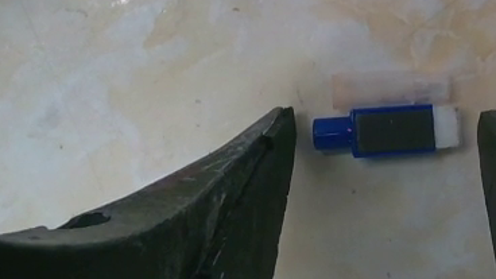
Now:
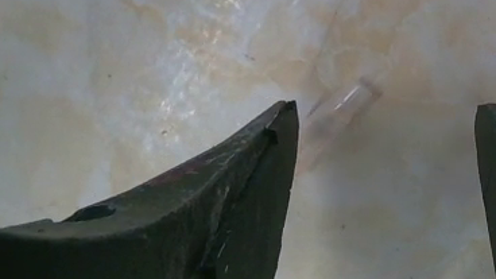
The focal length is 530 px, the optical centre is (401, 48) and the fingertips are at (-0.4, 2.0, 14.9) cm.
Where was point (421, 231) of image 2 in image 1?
[423, 234]
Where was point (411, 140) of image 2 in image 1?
[460, 151]
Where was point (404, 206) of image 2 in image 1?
[421, 205]
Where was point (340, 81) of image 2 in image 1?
[428, 60]
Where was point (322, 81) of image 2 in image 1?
[412, 51]
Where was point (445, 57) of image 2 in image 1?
out of view
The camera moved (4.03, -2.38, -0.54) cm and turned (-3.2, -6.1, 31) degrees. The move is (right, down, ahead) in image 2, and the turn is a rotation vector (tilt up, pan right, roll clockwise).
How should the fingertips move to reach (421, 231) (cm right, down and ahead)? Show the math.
Same point in image 1: (423, 234)
Lens distortion: small
Corrected for the turn = (423, 234) rotated by (3.2, 6.1, -31) degrees = (562, 153)
Shift in x = 562 - 421 = 141 px
Pixels from centre = 562 - 401 = 161 px
Depth = (focal length * move right - pixels from centre * move ahead) / shift = (530 * 4.03 - 161 * (-0.54)) / 141 = (2135.9 - (-86.94)) / 141 = 2222.84 / 141 = 15.8 cm
Right of the camera = (x - centre x) * depth / focal length = (421 - 401) * 15.8 / 530 = 0.6 cm
Down from the camera = (y - centre y) * depth / focal length = (231 - 48) * 15.8 / 530 = 5.5 cm
From the fingertips = (right, down, depth) - fingertips = (0.6, 5.5, 15.8) - (-0.4, 2.0, 14.9) = (1.0, 3.5, 0.9) cm
Between the fingers? no
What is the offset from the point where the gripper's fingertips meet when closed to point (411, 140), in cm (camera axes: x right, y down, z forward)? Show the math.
Same point in image 1: (460, 151)
Lens distortion: small
Corrected for the turn = (460, 151) rotated by (3.2, 6.1, -31) degrees = (553, 63)
Shift in x = 553 - 411 = 142 px
Pixels from centre = 553 - 401 = 152 px
Depth = (focal length * move right - pixels from centre * move ahead) / shift = (530 * 4.03 - 152 * (-0.54)) / 142 = (2135.9 - (-82.08)) / 142 = 2217.98 / 142 = 15.6 cm
Right of the camera = (x - centre x) * depth / focal length = (411 - 401) * 15.6 / 530 = 0.3 cm
Down from the camera = (y - centre y) * depth / focal length = (140 - 48) * 15.6 / 530 = 2.7 cm
From the fingertips = (right, down, depth) - fingertips = (0.3, 2.7, 15.6) - (-0.4, 2.0, 14.9) = (0.7, 0.7, 0.7) cm
Between the fingers? yes
